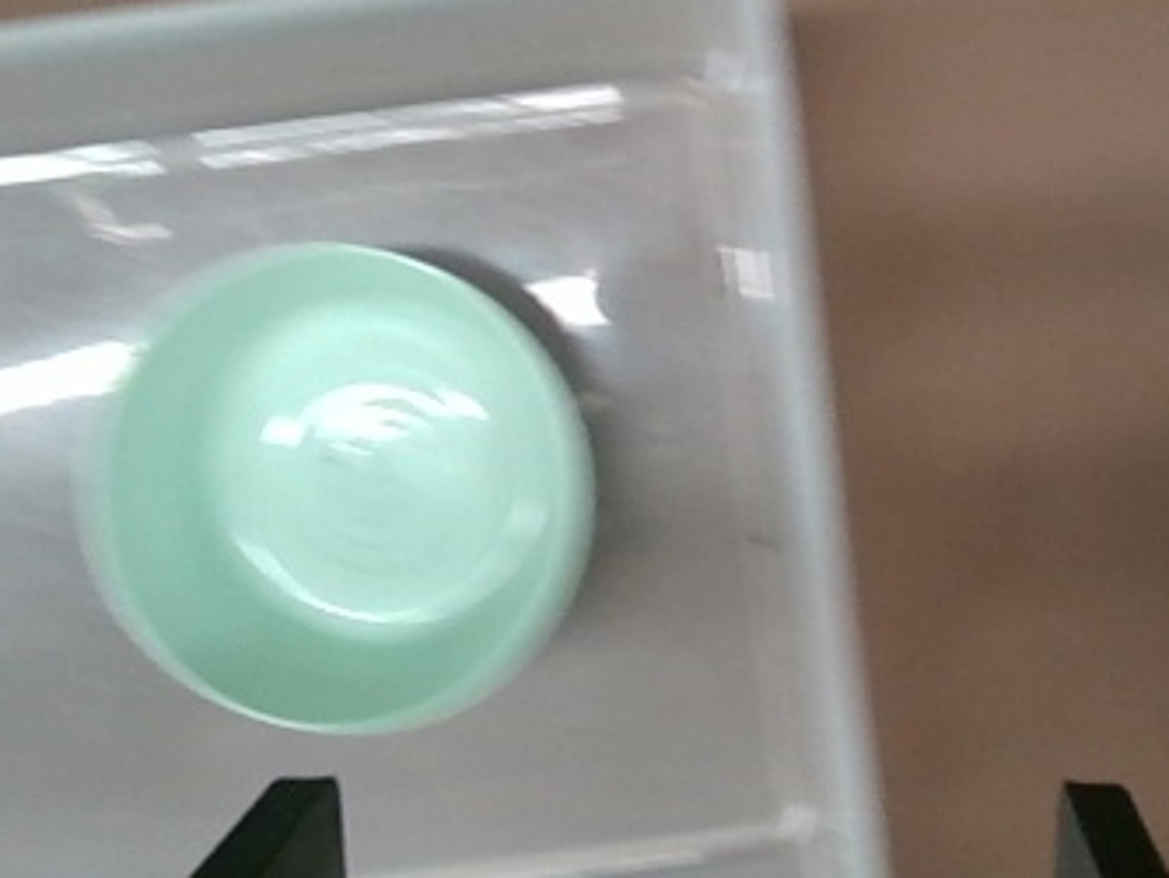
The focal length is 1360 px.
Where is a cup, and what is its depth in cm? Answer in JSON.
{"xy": [341, 473], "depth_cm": 37.3}
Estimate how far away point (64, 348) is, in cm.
36.8
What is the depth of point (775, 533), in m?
0.377
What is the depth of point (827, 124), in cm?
37.3
